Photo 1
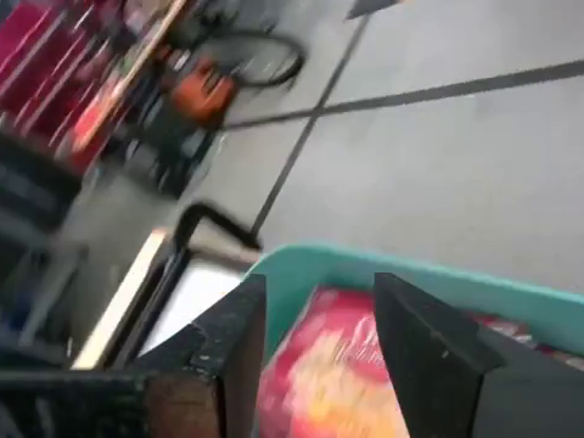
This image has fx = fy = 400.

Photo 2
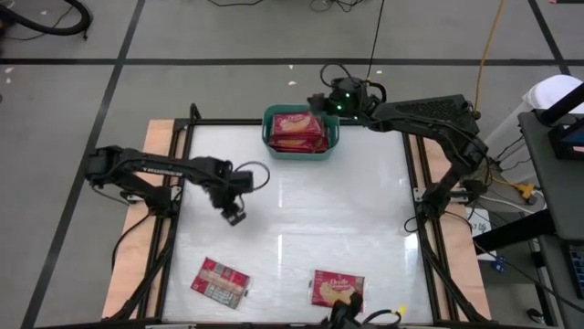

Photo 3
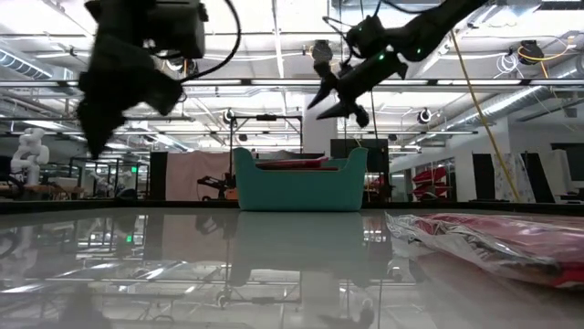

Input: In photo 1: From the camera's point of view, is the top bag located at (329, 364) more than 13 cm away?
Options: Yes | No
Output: Yes
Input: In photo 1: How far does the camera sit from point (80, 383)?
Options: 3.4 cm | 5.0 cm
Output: 3.4 cm
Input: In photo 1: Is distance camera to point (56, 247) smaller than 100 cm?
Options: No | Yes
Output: No
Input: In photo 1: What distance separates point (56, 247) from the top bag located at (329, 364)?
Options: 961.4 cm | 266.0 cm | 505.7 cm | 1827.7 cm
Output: 266.0 cm
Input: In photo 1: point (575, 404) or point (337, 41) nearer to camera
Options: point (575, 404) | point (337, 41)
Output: point (575, 404)
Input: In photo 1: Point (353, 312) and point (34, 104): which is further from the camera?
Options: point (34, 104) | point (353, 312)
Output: point (34, 104)
